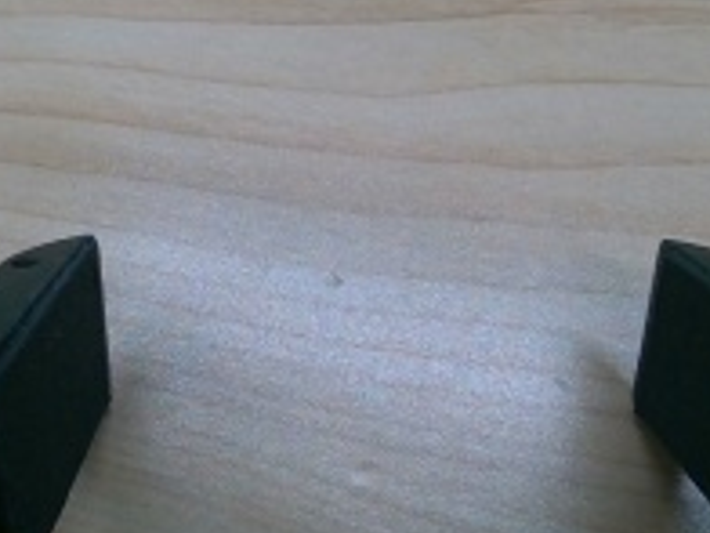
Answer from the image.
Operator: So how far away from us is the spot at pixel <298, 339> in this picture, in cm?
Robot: The estimated depth of the spot at pixel <298, 339> from the camera is 10.7 centimeters.
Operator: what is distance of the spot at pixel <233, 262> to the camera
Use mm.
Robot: Along the camera's viewing axis, the spot at pixel <233, 262> is 112 millimeters out.
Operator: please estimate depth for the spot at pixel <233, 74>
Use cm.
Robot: In this image, the depth of the spot at pixel <233, 74> is roughly 12.8 centimeters.
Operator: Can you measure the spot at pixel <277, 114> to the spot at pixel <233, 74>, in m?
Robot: The vector from the spot at pixel <277, 114> to the spot at pixel <233, 74> has a length of 0.011 meters.
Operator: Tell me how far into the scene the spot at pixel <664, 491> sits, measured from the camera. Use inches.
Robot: Looking through the camera, the spot at pixel <664, 491> is about 3.9 inches away.
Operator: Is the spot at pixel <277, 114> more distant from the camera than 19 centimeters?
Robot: No.
